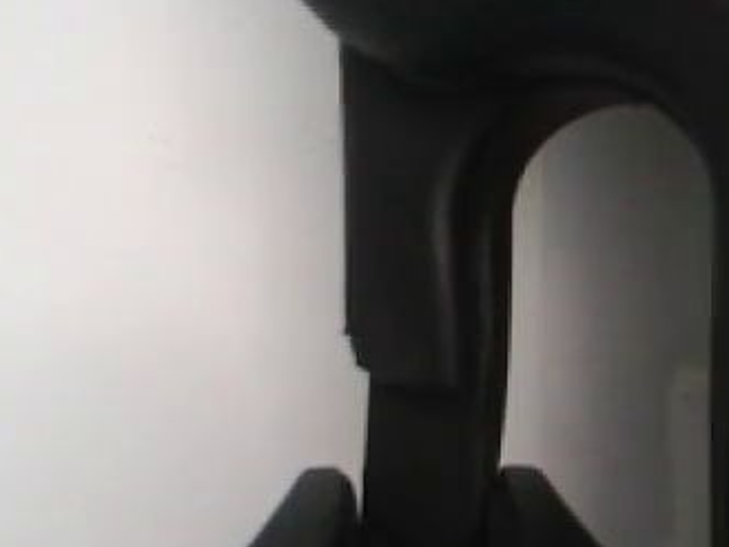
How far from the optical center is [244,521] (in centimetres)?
17.6

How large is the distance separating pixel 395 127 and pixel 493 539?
40 millimetres

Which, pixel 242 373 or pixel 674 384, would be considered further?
pixel 242 373

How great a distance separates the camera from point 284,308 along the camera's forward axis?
17.0 centimetres

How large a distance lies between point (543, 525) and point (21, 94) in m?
0.128

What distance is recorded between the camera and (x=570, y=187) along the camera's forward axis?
0.496 ft

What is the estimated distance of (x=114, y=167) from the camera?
18.1 centimetres

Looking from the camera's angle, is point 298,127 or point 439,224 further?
point 298,127

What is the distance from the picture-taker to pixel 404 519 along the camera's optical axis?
10.9cm

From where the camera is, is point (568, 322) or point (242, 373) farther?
point (242, 373)

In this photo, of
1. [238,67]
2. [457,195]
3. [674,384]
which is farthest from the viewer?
[238,67]

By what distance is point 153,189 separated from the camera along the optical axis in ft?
0.585

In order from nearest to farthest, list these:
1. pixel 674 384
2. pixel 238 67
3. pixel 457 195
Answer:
pixel 457 195 → pixel 674 384 → pixel 238 67

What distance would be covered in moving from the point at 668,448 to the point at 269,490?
6.3 centimetres

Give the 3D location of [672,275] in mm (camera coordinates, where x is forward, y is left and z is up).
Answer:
(146, -41, 0)

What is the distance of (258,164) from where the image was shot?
0.556ft

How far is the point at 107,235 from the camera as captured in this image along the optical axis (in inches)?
7.21

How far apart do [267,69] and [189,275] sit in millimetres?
35

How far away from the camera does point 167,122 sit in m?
0.176

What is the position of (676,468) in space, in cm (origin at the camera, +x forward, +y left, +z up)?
(14.8, -4.3, -2.7)

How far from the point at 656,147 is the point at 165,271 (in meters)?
0.080

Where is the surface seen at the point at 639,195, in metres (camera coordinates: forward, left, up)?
(0.147, -0.037, 0.011)

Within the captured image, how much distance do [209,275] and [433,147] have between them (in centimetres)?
8.1
